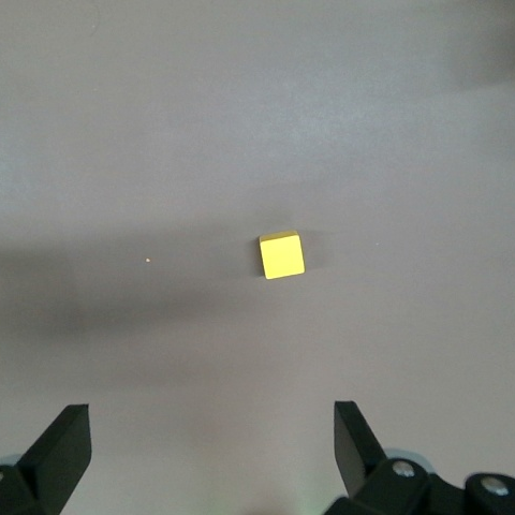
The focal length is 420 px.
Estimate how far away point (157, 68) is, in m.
0.524
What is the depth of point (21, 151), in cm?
55.4
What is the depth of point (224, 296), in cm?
59.0
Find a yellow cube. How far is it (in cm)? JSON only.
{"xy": [281, 247], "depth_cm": 53.6}
